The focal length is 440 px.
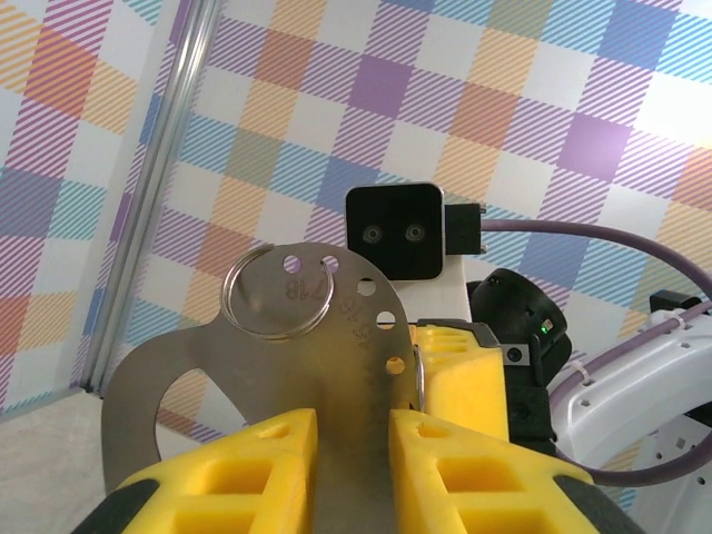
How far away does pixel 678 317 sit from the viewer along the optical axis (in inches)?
13.23

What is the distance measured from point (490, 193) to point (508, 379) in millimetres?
575

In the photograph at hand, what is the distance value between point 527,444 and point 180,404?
29.92 inches

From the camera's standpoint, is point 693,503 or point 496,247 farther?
point 496,247

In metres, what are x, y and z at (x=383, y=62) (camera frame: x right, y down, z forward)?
(0.056, -0.344, 0.728)

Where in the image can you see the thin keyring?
[419, 382]

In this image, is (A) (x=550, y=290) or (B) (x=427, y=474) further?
(A) (x=550, y=290)

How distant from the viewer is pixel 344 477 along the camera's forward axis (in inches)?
3.87

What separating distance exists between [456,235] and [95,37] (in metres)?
0.64

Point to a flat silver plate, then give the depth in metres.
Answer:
(268, 379), 0.100 metres

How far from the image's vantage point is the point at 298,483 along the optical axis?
0.07 m

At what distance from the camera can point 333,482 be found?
9.8 centimetres

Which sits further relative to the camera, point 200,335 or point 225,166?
point 225,166

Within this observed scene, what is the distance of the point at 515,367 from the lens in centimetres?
18.1

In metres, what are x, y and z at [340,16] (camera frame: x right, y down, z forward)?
(-0.015, -0.429, 0.738)

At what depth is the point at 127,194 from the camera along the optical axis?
755 mm

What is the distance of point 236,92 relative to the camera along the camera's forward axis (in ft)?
2.53

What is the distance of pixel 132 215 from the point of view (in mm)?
773

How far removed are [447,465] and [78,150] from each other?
72.1 cm
